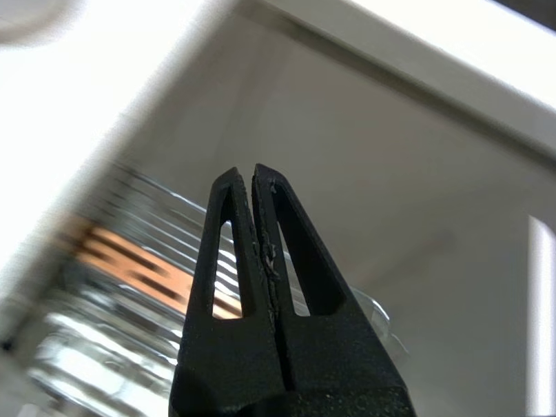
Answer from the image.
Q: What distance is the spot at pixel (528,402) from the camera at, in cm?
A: Maybe 35.0 centimetres.
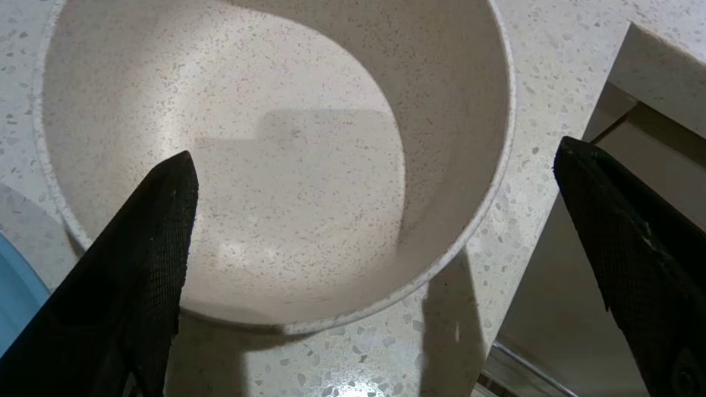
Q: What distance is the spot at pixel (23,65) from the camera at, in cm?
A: Maybe 18.5 centimetres.
